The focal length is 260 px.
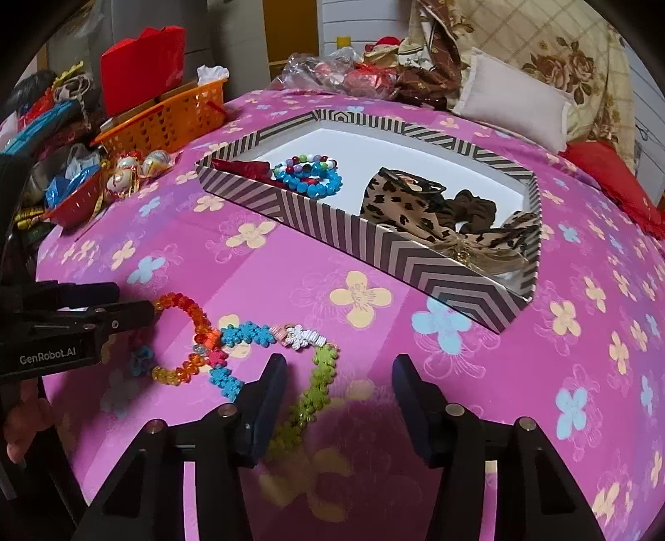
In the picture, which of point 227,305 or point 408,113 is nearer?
point 227,305

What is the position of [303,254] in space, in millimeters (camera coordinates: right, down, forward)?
(-22, -30, 183)

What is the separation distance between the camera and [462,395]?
0.387 feet

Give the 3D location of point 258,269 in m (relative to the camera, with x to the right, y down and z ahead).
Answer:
(-0.054, -0.019, 0.177)

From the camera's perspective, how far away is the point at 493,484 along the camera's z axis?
85 mm

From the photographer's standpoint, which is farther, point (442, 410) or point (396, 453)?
point (396, 453)

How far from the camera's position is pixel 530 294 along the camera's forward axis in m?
0.109

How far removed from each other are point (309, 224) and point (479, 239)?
122 mm

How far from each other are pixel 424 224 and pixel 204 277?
16.2cm

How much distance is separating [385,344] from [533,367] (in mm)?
100

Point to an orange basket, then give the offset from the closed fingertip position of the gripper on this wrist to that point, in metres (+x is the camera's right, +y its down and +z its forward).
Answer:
[166,121], offset (-0.328, -0.376, 0.203)

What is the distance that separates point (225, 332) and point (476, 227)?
186 mm

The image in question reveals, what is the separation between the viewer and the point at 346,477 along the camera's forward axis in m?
0.098

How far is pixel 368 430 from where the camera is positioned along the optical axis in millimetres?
111

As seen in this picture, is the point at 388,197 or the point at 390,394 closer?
the point at 390,394

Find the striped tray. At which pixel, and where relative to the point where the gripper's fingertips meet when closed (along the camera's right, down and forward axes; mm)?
(333, 221), offset (-2, -84, 31)

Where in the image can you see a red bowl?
[75,204]

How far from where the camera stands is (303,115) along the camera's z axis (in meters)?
0.310

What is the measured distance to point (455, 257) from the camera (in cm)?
16.0

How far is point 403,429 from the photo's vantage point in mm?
110
